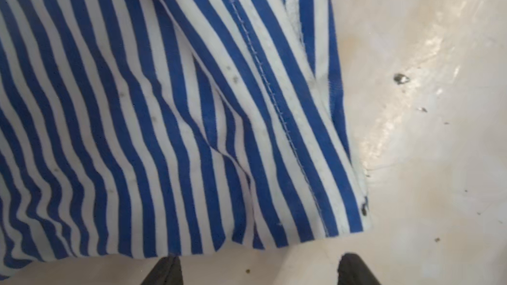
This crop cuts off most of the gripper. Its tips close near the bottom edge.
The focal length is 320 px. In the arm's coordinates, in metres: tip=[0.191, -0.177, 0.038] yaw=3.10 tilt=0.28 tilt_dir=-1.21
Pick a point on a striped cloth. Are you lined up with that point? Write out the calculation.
Striped cloth: at (65, 76)
Where the gripper would land: (261, 223)
Offset right in the picture ≈ -0.073 m
Offset up in the picture ≈ 0.051 m
Picture right, in the arm's axes = (cos(yaw), sin(yaw)) = (cos(3.10), sin(3.10)) = (-0.999, 0.042)
Picture up, in the arm's axes = (-sin(yaw), cos(yaw)) = (-0.042, -0.999)
Move = offset right × picture right + offset up × picture up = -0.073 × (-0.999, 0.042) + 0.051 × (-0.042, -0.999) = (0.071, -0.054) m
Goal = tip + move = (0.191, -0.177) + (0.071, -0.054) = (0.262, -0.231) m
Length of the move = √(0.071² + (-0.054)²) = 0.089 m
Lined up (within 0.02 m)? 0.089 ≥ 0.02, so no
